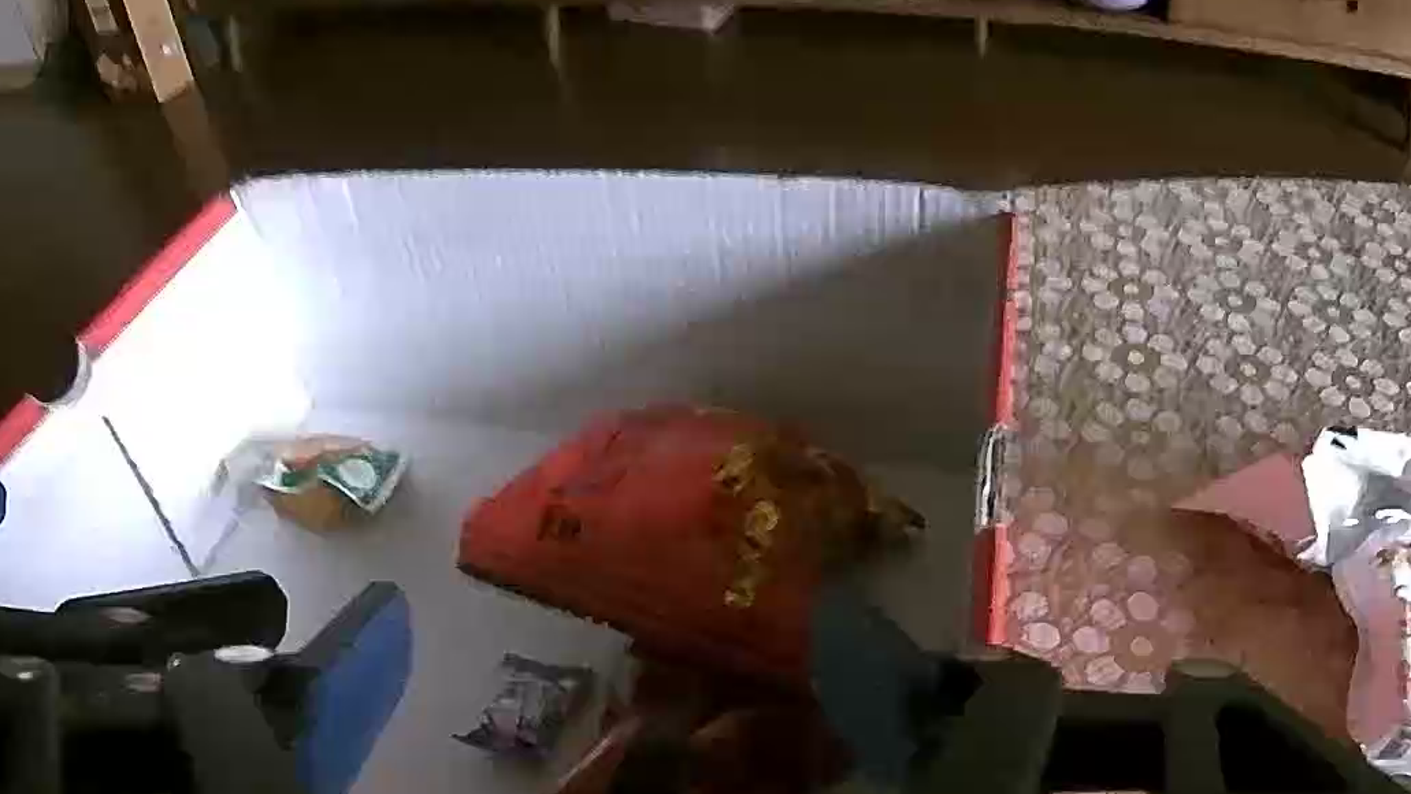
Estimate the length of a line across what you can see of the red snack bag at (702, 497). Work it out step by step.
True size ~ 7.4 cm
Edges: (640, 644), (739, 413)
Apparent size = sqrt((739 - 640)**2 + (644 - 413)**2) = 251 px
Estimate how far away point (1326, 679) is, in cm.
24.9
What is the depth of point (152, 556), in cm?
33.9
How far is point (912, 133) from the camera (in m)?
1.511
